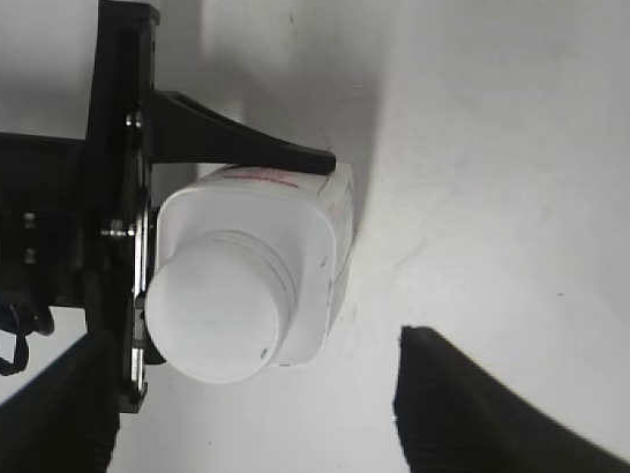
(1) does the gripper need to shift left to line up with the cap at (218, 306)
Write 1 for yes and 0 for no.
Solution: 1
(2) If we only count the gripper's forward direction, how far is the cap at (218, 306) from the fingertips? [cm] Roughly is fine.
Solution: 4 centimeters.
